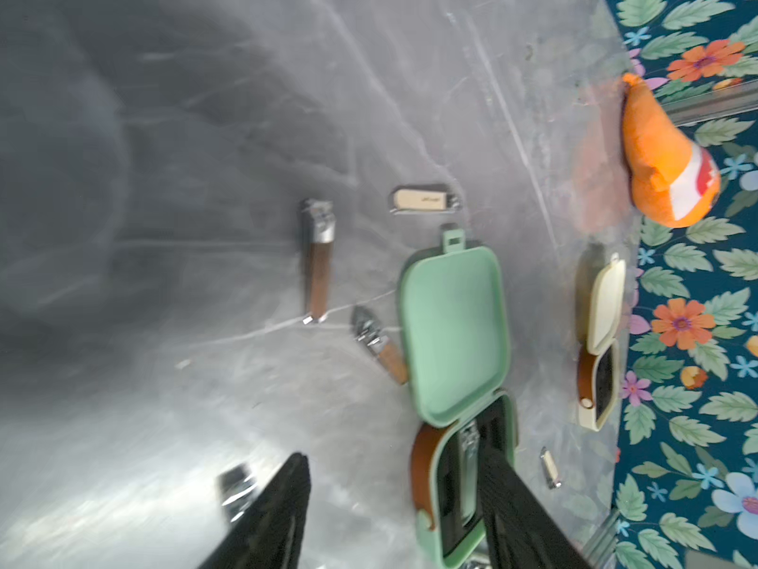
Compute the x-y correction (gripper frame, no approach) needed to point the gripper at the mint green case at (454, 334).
40mm to the right, 50mm down

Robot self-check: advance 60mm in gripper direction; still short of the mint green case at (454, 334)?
Yes

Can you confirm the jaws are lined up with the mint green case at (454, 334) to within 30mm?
No

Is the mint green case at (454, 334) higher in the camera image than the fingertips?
Yes

